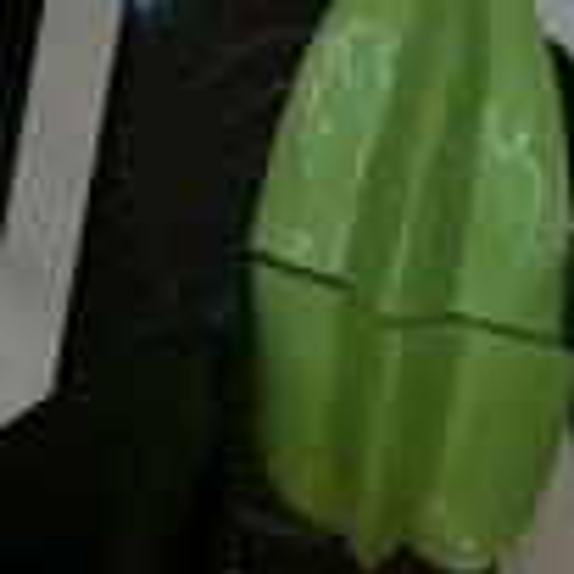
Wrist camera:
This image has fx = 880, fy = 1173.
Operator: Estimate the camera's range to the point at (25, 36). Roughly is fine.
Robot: roughly 10 inches
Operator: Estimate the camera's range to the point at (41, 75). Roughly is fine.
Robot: roughly 9 inches
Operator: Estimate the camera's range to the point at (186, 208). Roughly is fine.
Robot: roughly 9 inches
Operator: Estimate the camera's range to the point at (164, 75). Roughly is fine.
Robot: roughly 9 inches
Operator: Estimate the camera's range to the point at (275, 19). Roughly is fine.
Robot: roughly 9 inches
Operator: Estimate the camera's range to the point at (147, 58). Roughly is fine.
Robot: roughly 9 inches
